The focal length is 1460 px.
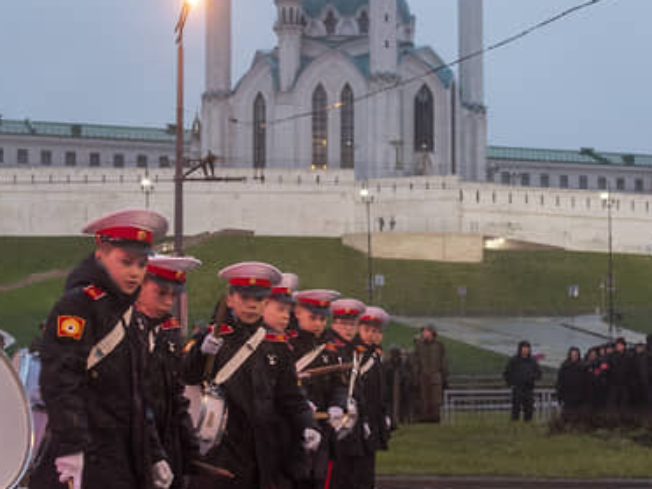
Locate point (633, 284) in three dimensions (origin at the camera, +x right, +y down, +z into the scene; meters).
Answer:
(16.78, 2.21, 78.61)

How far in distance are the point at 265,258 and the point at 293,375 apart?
7058cm

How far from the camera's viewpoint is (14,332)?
53738 millimetres

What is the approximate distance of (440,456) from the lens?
64.3ft

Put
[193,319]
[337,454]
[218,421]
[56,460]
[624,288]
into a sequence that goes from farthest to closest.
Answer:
1. [624,288]
2. [193,319]
3. [337,454]
4. [218,421]
5. [56,460]

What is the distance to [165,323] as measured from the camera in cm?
835

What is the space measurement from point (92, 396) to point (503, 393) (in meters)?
30.4

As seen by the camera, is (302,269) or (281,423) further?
(302,269)

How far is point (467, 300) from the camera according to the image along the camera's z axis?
71.7 metres

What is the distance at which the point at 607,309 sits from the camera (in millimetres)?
65749

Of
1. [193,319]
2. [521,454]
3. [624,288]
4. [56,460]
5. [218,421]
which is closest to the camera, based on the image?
[56,460]

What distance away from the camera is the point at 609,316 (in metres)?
60.7

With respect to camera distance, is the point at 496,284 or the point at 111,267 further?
the point at 496,284

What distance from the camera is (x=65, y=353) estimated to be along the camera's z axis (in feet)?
21.9

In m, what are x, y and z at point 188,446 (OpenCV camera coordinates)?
(-0.73, 1.08, 7.88)

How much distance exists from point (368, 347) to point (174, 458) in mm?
6222

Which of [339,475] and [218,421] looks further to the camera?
[339,475]

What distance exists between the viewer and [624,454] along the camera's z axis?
19.5 meters

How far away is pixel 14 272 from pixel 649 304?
34100 millimetres

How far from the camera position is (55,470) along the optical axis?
22.1 ft

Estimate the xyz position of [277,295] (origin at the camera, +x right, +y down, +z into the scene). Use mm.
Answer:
(-298, 318, 9162)

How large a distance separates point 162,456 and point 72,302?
34.2 inches

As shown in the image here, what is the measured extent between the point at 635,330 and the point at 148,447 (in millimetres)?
53981
